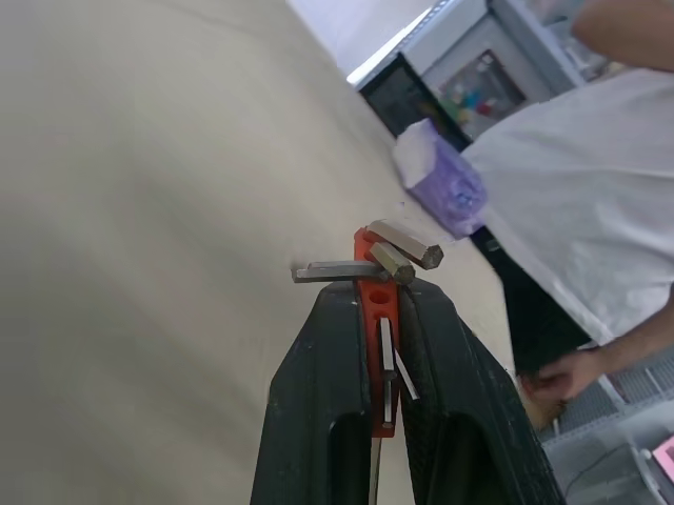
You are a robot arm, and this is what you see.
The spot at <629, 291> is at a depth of 62.0 centimeters.
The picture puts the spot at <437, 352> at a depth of 6.7 centimeters.
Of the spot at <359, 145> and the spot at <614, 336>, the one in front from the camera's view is the spot at <359, 145>.
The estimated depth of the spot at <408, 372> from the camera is 7.2 centimeters.
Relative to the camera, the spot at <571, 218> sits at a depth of 60.6 centimeters.
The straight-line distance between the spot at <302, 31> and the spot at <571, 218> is 49.0 centimeters.
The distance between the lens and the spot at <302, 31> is 63.1 centimeters.
